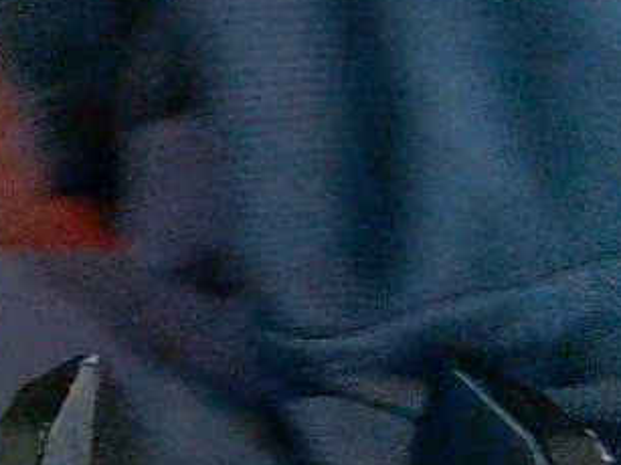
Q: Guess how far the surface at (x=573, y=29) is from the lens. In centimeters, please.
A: 10 centimeters.
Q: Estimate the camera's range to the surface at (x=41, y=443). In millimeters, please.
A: 78 millimeters.
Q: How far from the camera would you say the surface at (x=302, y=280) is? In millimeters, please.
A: 101 millimeters.
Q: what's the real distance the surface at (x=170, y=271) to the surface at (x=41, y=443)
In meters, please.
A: 0.05 meters.
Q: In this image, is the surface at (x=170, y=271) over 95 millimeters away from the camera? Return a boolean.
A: True
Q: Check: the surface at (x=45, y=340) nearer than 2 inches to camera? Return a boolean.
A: False
